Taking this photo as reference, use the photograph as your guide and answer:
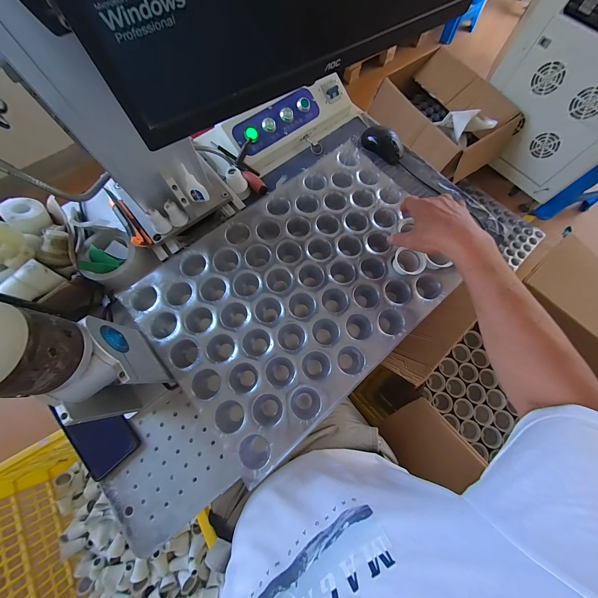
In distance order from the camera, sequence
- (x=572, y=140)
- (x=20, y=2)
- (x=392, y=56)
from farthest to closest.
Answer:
(x=392, y=56), (x=572, y=140), (x=20, y=2)

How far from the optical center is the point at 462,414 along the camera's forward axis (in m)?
0.744

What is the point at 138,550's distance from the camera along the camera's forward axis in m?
0.364

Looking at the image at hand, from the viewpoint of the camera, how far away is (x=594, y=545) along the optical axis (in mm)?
167

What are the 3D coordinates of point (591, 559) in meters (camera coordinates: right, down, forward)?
(0.188, 0.167, 0.161)

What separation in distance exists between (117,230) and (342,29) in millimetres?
499

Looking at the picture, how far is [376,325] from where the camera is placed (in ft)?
1.394

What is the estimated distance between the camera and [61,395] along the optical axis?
28.4 centimetres

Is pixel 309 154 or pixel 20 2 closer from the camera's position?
pixel 20 2

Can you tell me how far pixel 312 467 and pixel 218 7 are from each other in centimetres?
64.2

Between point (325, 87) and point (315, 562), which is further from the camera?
point (325, 87)

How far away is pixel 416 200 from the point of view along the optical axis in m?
0.372

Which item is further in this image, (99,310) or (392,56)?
(392,56)

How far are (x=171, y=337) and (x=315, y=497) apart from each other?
304 millimetres

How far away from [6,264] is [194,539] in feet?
3.632

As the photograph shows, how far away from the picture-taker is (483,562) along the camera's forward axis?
0.591 feet

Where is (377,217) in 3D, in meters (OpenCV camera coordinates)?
(0.161, -0.167, 0.517)

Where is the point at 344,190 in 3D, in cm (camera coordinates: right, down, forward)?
(9.3, -22.4, 51.6)

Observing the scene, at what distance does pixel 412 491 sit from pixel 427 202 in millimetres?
364

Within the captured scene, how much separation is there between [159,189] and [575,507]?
604 millimetres

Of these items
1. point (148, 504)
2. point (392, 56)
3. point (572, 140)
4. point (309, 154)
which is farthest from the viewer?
point (392, 56)

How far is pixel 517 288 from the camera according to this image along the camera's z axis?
294 millimetres

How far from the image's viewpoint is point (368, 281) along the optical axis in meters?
0.444
